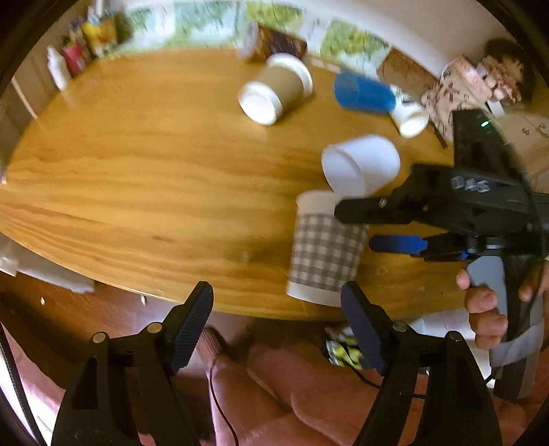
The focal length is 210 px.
In this picture, how far from the camera is the point at column 249, row 274? Give it in mm.
Roughly 197 millimetres.
Along the viewing direction, how far away is the point at column 370, row 113? Give it in mm.
Roughly 310 millimetres.
Relative to the camera, is the point at column 418, row 117 nearer than the point at column 248, row 248? (yes/no)
No.
Estimate the distance from the camera to the point at column 305, row 50. Give it in mm.
Roughly 280 millimetres.
Can you measure the point at column 418, row 117 to the point at column 138, row 225? Give it in mm.
Roughly 464 millimetres.
depth from camera for the point at column 252, row 106
Give it in mm.
Roughly 228 millimetres.
Find the distance between the point at column 138, row 225 and the camera. Give it in mm.
Roughly 185 millimetres.
